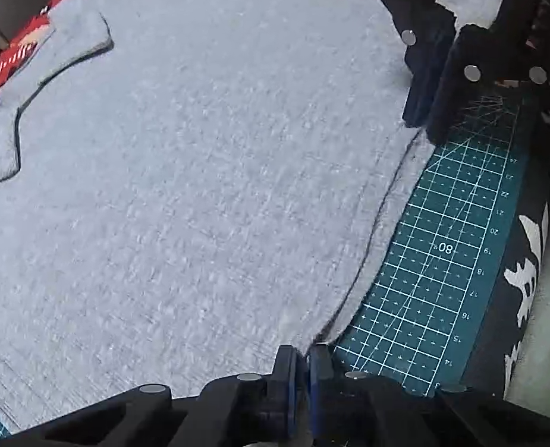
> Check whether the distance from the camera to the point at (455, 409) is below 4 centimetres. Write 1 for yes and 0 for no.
0
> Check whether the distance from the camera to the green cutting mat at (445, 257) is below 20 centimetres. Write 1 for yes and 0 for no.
1
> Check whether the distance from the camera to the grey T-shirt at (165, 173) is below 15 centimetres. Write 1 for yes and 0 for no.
0
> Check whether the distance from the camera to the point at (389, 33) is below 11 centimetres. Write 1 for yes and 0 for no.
0
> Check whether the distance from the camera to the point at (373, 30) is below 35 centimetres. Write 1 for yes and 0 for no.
1
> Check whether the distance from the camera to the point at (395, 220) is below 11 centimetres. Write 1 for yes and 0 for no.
0
